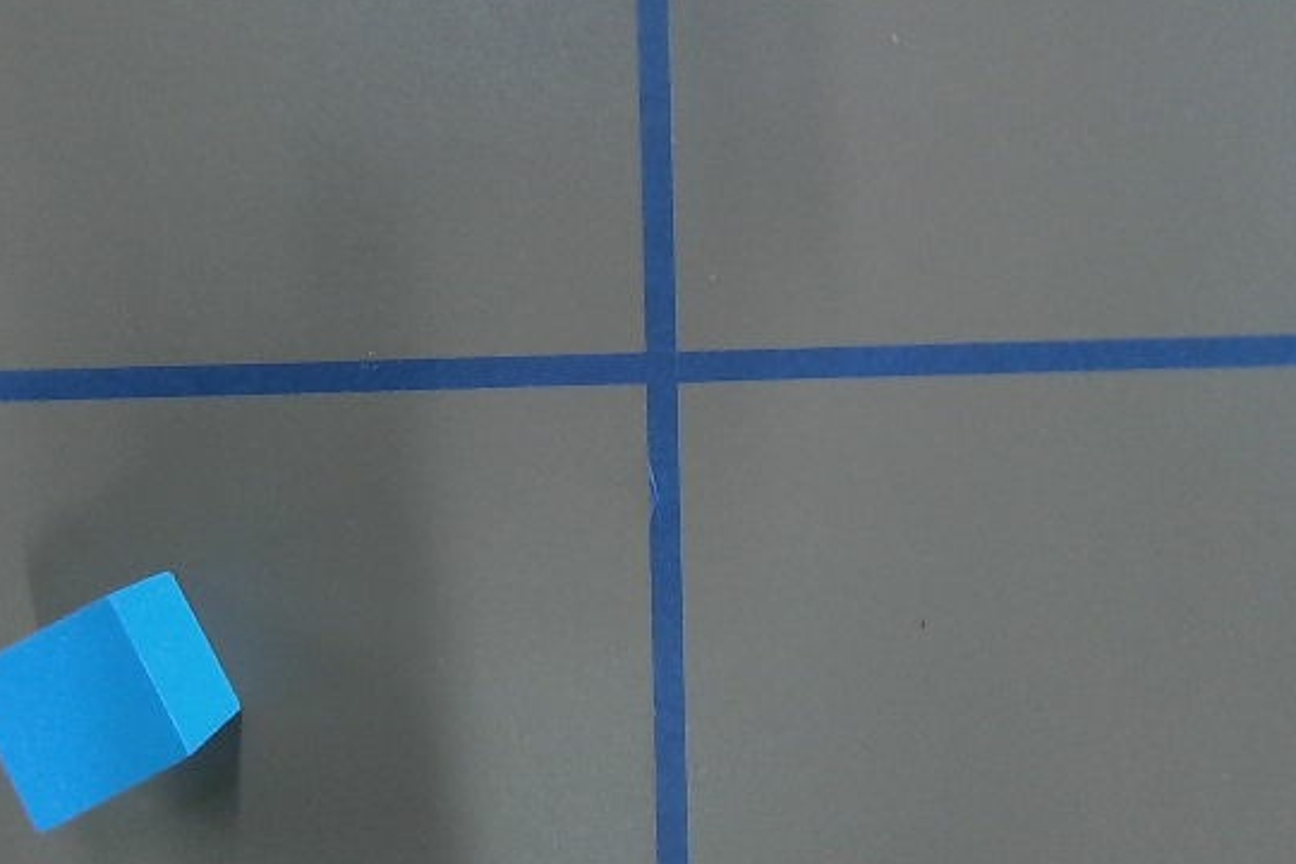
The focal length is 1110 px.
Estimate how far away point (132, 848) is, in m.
0.35
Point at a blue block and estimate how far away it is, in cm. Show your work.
Pixel: (89, 707)
Endpoints: (62, 621), (144, 778)
Span in pixels = √((144 - 62)² + (778 - 621)²) = 177 px
Actual span ≈ 4.9 cm
Distance = focal length · actual span / span in pixels = 1110 · 4.9 / 177 = 30.7 cm
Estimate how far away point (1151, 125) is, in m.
0.36
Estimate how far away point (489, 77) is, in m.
0.36
